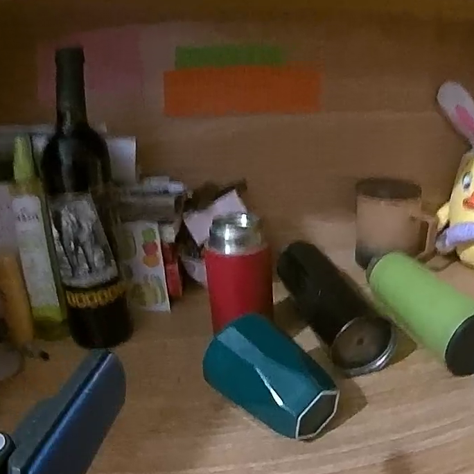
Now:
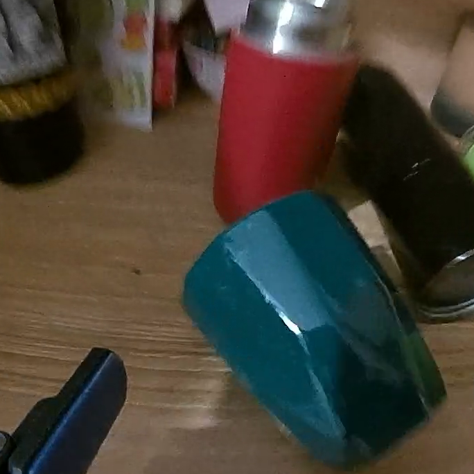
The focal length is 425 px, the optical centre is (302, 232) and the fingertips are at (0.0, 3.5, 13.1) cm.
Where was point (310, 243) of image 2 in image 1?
[254, 335]
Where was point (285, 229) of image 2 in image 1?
[243, 332]
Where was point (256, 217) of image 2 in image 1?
[228, 330]
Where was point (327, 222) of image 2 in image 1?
[261, 326]
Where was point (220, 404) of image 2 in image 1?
[232, 426]
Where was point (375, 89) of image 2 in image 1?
[301, 257]
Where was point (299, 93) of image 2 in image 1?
[245, 272]
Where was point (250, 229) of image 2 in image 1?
[227, 334]
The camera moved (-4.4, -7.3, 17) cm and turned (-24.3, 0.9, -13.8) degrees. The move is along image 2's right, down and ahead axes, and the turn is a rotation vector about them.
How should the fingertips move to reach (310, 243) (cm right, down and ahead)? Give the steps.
Same point in image 1: (254, 335)
Lens distortion: small
Corrected for the turn = (254, 335) rotated by (24.3, -0.9, 13.8) degrees = (246, 138)
Disparity in y = 138 - 243 = -105 px
Pixels from centre = 138 - 232 = -94 px
Depth = (focal length × move down - pixels from centre × move ahead) / disparity = (425 × (-7.3) - (-94) × 17) / (-105) = (-3102.5 - (-1598)) / (-105) = -1504.5 / (-105) = 14.3 cm
Right of the camera = (x - centre x) × depth / focal length = (310 - 302) × 14.3 / 425 = 0.3 cm
Down from the camera = (y - centre y) × depth / focal length = (243 - 232) × 14.3 / 425 = 0.4 cm
Offset = (right, down, depth) - fingertips = (0.3, 0.4, 14.3) - (0.0, 3.5, 13.1) = (0.3, -3.1, 1.2) cm
Between the fingers? no
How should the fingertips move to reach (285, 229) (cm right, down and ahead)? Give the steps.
Same point in image 1: (243, 332)
Lens distortion: small
Corrected for the turn = (243, 332) rotated by (24.3, -0.9, 13.8) degrees = (236, 133)
Disparity in y = 133 - 229 = -96 px
Pixels from centre = 133 - 232 = -99 px
Depth = (focal length × move down - pixels from centre × move ahead) / disparity = (425 × (-7.3) - (-99) × 17) / (-96) = (-3102.5 - (-1683)) / (-96) = -1419.5 / (-96) = 14.8 cm
Right of the camera = (x - centre x) × depth / focal length = (285 - 302) × 14.8 / 425 = -0.6 cm
Down from the camera = (y - centre y) × depth / focal length = (229 - 232) × 14.8 / 425 = -0.1 cm
Offset = (right, down, depth) - fingertips = (-0.6, -0.1, 14.8) - (0.0, 3.5, 13.1) = (-0.6, -3.6, 1.7) cm
Between the fingers? no
